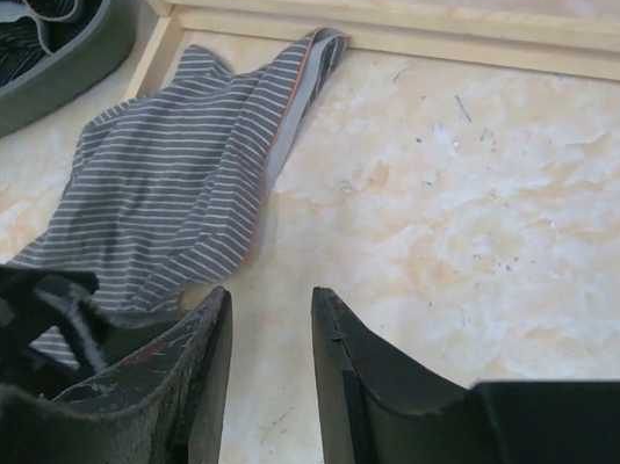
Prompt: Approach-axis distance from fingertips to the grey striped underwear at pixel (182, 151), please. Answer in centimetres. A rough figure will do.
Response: 22 cm

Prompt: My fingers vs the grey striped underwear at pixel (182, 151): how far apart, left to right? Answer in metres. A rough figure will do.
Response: 0.08 m to the left

